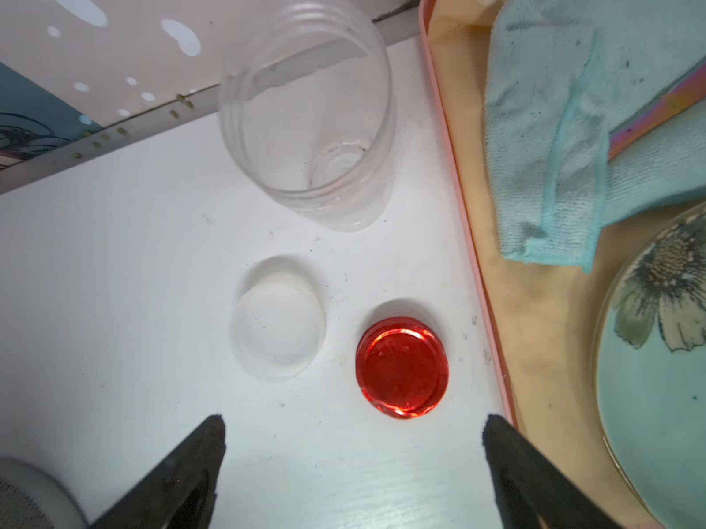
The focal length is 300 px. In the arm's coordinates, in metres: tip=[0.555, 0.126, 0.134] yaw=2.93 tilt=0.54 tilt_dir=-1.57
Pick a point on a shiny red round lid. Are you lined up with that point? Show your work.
Shiny red round lid: at (401, 360)
Going straight down, the gripper lands at: (372, 351)
Gap right in the picture ~ 0.020 m
Gap up in the picture ~ -0.006 m
Picture right, in the arm's axes = (cos(yaw), sin(yaw)) = (cos(2.93), sin(2.93)) = (-0.978, 0.210)
Picture up, in the arm's axes = (-sin(yaw), cos(yaw)) = (-0.210, -0.978)
Move = gap right * picture right + gap up * picture up = 0.020 * (-0.978, 0.210) + (-0.006) * (-0.210, -0.978) = (-0.018, 0.010) m
Goal = tip + move = (0.555, 0.126) + (-0.018, 0.010) = (0.537, 0.136) m
Length of the move = sqrt((-0.018)**2 + 0.010**2) = 0.021 m
Lined up (within 0.02 m)? 0.021 >= 0.02, so no
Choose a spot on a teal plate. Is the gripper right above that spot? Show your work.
Teal plate: at (684, 344)
Going straight down, the gripper lands at: (372, 351)
Gap right in the picture ~ 0.187 m
Gap up in the picture ~ 0.010 m
Picture right, in the arm's axes = (cos(yaw), sin(yaw)) = (cos(2.93), sin(2.93)) = (-0.978, 0.210)
Picture up, in the arm's axes = (-sin(yaw), cos(yaw)) = (-0.210, -0.978)
Move = gap right * picture right + gap up * picture up = 0.187 * (-0.978, 0.210) + 0.010 * (-0.210, -0.978) = (-0.185, 0.029) m
Goal = tip + move = (0.555, 0.126) + (-0.185, 0.029) = (0.370, 0.155) m
Length of the move = sqrt((-0.185)**2 + 0.029**2) = 0.187 m
Lined up (within 0.02 m)? 0.187 >= 0.02, so no
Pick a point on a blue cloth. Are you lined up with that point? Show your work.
Blue cloth: at (584, 59)
Going straight down, the gripper lands at: (372, 351)
Gap right in the picture ~ 0.117 m
Gap up in the picture ~ 0.157 m
Picture right, in the arm's axes = (cos(yaw), sin(yaw)) = (cos(2.93), sin(2.93)) = (-0.978, 0.210)
Picture up, in the arm's axes = (-sin(yaw), cos(yaw)) = (-0.210, -0.978)
Move = gap right * picture right + gap up * picture up = 0.117 * (-0.978, 0.210) + 0.157 * (-0.210, -0.978) = (-0.147, -0.129) m
Goal = tip + move = (0.555, 0.126) + (-0.147, -0.129) = (0.408, -0.003) m
Length of the move = sqrt((-0.147)**2 + (-0.129)**2) = 0.196 m
Lined up (within 0.02 m)? 0.196 >= 0.02, so no
